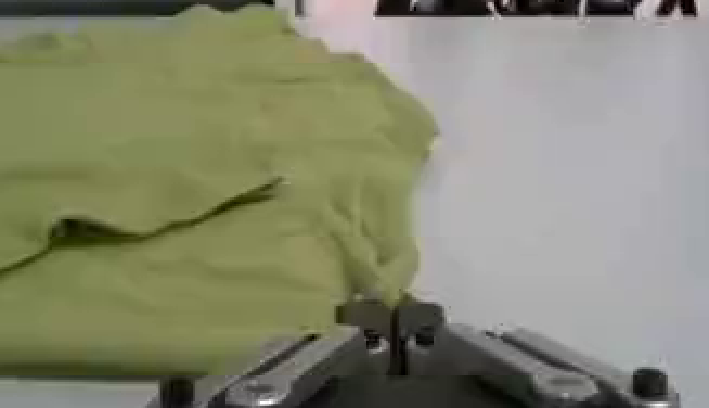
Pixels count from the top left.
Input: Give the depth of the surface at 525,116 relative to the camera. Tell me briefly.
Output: Roughly 37.0 cm.
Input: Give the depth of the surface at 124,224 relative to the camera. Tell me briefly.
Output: Roughly 27.8 cm.
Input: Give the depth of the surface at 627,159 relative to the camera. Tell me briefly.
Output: Roughly 32.8 cm.
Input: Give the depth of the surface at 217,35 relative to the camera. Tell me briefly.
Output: Roughly 48.5 cm.
